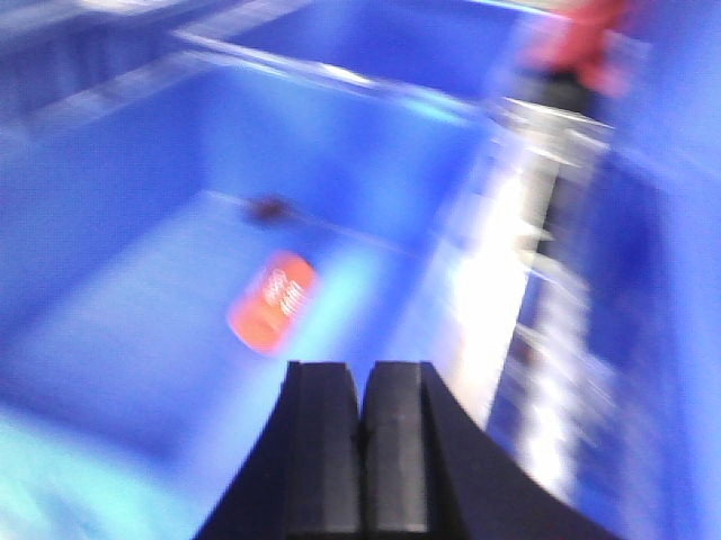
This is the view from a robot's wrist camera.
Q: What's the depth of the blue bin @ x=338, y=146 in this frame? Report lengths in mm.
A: 557 millimetres
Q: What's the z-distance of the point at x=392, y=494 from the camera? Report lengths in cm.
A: 8.7 centimetres
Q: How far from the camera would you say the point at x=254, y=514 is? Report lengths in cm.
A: 7.6 centimetres
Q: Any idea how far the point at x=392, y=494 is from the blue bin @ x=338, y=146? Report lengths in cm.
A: 49.2 centimetres
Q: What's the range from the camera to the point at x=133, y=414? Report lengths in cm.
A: 41.5 centimetres
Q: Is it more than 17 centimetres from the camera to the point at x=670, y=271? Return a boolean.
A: true
